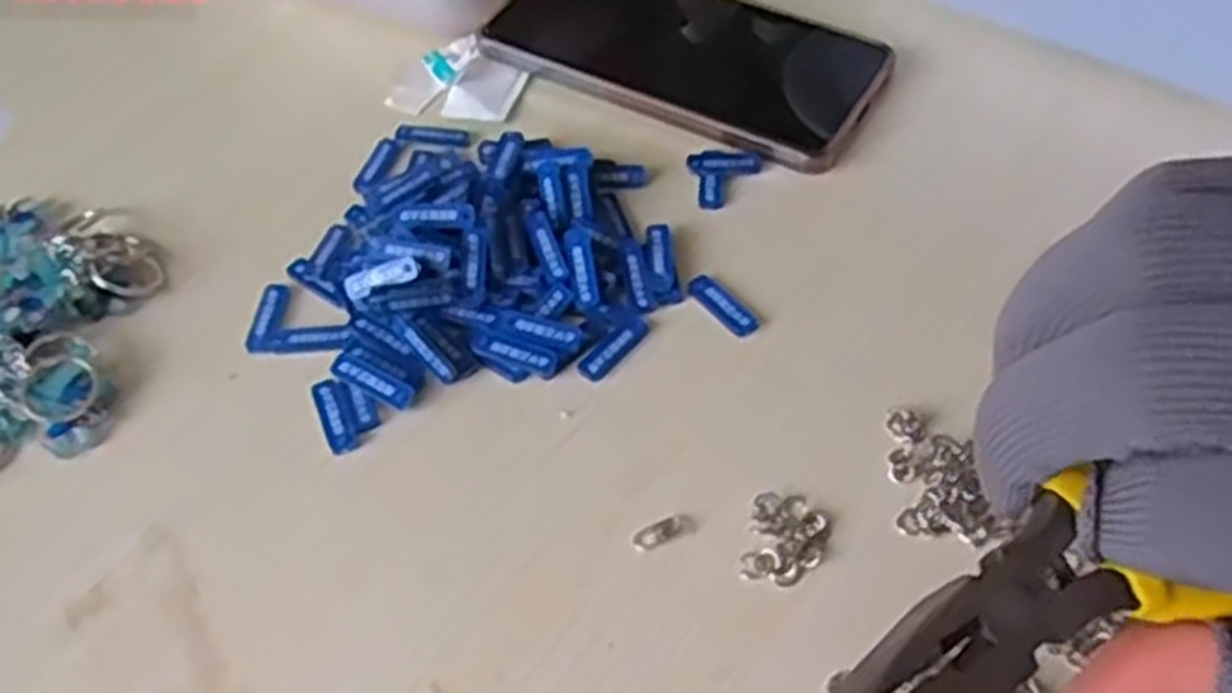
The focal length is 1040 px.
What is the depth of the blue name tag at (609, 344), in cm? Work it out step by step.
Endpoints: (583, 376), (645, 318)
Physical span ≈ 2.9 cm
Apparent span = √((645 − 583)² + (376 − 318)²) = 85 px
Depth = focal length × physical span ÷ apparent span = 1040 × 2.9 ÷ 85 = 35.5 cm
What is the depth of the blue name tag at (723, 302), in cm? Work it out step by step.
Endpoints: (693, 278), (754, 333)
Physical span ≈ 2.8 cm
Apparent span = √((754 − 693)² + (333 − 278)²) = 82 px
Depth = focal length × physical span ÷ apparent span = 1040 × 2.8 ÷ 82 = 35.5 cm
